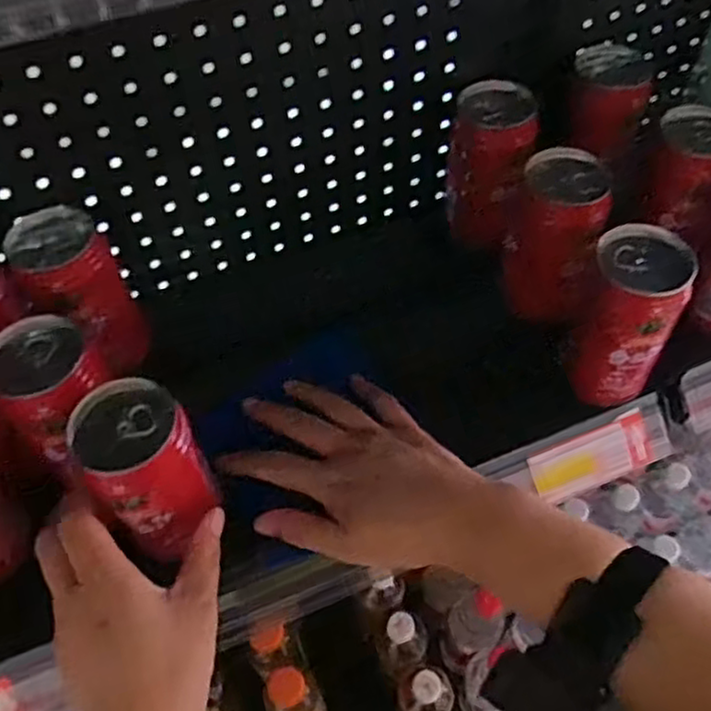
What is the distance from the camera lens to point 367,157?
21.97 inches

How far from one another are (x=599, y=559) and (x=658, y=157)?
12.70 inches

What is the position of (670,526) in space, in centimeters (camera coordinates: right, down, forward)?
(40.7, 22.1, 91.7)

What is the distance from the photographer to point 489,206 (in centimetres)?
56.0

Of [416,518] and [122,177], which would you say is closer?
[416,518]

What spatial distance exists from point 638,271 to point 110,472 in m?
0.326

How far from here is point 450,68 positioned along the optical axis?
52.4 centimetres

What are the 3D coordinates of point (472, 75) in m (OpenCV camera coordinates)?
(0.089, -0.211, 0.536)

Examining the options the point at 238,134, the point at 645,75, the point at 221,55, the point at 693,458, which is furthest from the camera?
the point at 693,458

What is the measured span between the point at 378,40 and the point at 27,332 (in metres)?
0.297

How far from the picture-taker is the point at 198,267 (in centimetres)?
57.5

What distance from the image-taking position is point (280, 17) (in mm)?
443

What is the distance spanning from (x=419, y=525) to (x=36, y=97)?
33.8 centimetres

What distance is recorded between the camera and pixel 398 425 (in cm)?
47.2

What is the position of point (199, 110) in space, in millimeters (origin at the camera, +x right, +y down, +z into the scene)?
(-104, -162, 471)

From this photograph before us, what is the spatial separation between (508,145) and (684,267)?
168mm

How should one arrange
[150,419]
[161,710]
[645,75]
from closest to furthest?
[161,710], [150,419], [645,75]

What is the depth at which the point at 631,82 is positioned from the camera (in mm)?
577

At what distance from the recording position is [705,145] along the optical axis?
0.523 metres

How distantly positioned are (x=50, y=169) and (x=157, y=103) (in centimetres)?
8.2

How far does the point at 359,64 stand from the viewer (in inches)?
19.22

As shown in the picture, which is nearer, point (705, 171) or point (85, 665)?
point (85, 665)

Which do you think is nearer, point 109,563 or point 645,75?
point 109,563
